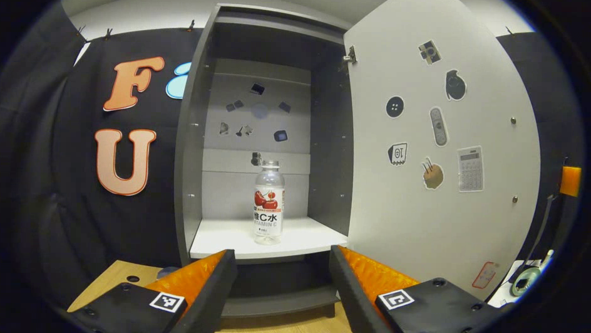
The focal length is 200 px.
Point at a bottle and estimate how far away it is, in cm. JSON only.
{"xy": [268, 202], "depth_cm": 40.3}
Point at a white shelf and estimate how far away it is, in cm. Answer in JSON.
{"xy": [221, 239], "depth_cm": 42.4}
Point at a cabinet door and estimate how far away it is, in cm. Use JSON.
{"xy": [437, 138], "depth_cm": 21.9}
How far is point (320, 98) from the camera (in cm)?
63.8
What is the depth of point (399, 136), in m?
0.297
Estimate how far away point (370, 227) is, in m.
0.356
